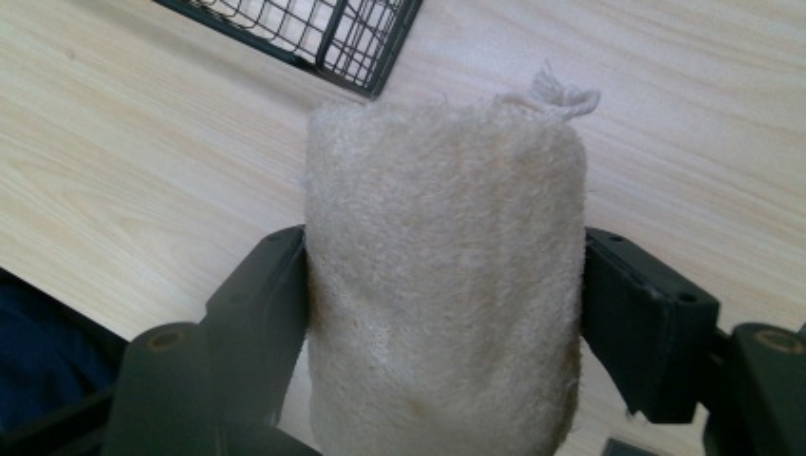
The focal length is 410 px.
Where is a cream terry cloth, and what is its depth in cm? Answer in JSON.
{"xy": [445, 232], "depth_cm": 7.3}
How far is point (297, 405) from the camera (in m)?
0.240
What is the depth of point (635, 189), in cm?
18.7
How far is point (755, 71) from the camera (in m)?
0.170
